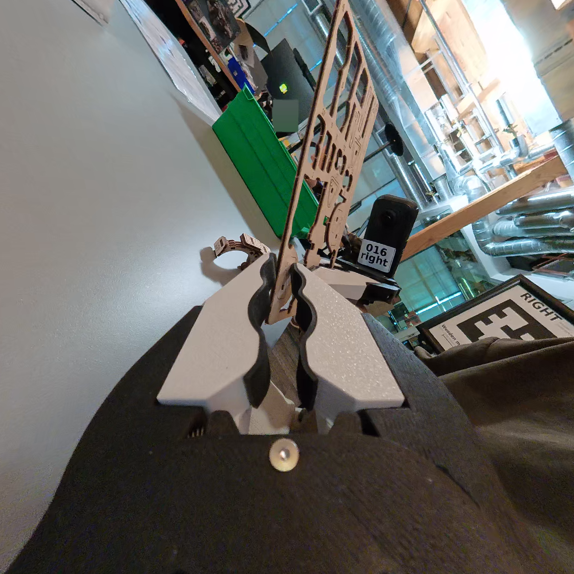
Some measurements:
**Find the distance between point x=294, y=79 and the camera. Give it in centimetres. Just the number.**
483.0

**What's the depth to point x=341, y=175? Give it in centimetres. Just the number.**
17.2

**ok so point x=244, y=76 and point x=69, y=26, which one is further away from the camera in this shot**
point x=244, y=76

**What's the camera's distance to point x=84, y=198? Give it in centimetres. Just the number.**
14.8

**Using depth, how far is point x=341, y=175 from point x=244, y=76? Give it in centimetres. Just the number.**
304.8

